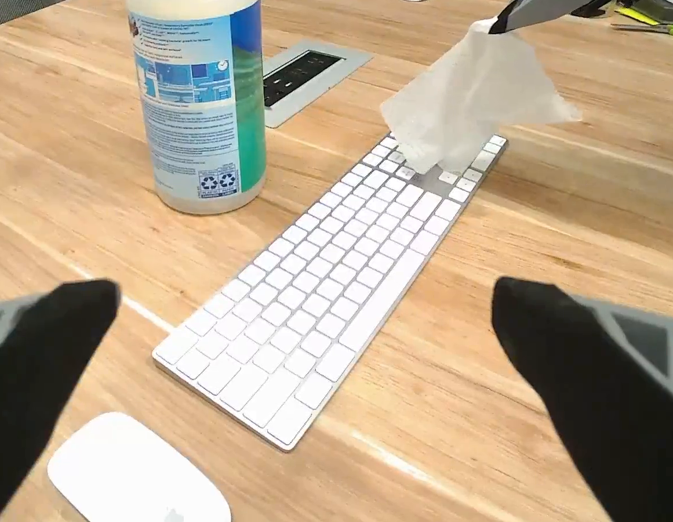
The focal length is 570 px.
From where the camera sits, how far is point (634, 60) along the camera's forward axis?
0.795 m

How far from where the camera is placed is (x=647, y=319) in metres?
0.086

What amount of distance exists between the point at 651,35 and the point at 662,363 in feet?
3.348

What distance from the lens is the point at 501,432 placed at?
363 mm

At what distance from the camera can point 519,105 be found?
0.452m

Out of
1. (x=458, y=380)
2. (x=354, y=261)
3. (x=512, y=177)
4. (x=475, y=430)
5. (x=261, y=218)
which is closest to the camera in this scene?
(x=475, y=430)

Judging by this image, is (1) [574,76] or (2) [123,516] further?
(1) [574,76]

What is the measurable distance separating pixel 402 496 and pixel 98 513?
0.535 feet

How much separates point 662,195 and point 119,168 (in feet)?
1.786

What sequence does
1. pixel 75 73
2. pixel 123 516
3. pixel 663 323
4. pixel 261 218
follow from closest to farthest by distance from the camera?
pixel 663 323 → pixel 123 516 → pixel 261 218 → pixel 75 73

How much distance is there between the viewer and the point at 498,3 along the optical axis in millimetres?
982

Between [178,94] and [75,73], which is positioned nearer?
[178,94]

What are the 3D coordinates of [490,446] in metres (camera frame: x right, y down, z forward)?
(0.092, 0.113, 0.356)

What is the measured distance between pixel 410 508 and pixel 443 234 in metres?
0.230

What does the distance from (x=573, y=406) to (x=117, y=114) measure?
2.111 ft

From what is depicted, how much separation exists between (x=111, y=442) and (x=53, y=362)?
0.876 feet

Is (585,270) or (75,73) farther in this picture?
(75,73)

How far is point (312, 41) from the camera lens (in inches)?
31.89

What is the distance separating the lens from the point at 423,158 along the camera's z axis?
506 mm

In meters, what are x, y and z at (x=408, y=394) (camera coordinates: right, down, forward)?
(0.047, 0.087, 0.380)

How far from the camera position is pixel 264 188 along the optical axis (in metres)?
0.536

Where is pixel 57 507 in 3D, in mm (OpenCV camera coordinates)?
(-154, 142, 314)

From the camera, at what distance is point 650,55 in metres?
0.817
